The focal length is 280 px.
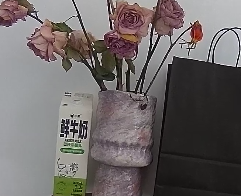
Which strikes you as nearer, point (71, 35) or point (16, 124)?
point (71, 35)

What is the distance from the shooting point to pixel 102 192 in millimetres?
554

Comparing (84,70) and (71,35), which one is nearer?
(71,35)

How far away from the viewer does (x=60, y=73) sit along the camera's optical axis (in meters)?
0.696

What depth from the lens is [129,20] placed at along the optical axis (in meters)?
0.462

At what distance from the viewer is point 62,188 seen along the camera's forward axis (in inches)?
22.35

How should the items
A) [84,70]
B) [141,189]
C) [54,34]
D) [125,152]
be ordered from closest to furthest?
1. [54,34]
2. [125,152]
3. [141,189]
4. [84,70]

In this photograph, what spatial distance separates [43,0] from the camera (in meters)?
0.722

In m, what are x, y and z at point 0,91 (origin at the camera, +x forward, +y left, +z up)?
(0.721, 0.331, 0.029)

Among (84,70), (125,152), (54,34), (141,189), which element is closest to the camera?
(54,34)

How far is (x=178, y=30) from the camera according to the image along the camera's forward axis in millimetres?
649

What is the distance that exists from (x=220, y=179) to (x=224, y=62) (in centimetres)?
27.6

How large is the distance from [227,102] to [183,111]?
0.093 meters

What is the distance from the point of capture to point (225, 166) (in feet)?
1.686

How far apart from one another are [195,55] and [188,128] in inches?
7.67

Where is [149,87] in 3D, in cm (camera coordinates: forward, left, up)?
(62.7, -6.5, 2.4)

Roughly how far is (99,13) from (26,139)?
37.9 centimetres

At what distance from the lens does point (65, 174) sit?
571 mm

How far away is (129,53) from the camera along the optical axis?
0.501 metres

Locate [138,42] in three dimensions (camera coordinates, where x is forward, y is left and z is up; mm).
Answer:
(485, -31, 100)

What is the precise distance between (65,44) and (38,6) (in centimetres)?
29.8

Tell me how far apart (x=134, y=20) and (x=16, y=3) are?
242 millimetres
